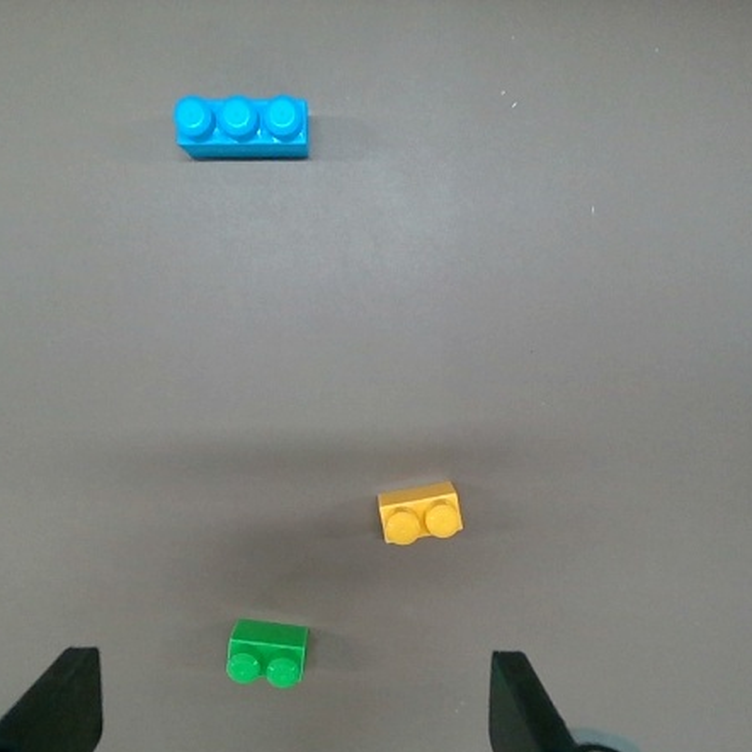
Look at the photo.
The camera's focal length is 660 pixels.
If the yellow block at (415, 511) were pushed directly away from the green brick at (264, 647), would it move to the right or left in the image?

right

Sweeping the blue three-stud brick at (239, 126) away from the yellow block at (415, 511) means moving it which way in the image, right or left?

left

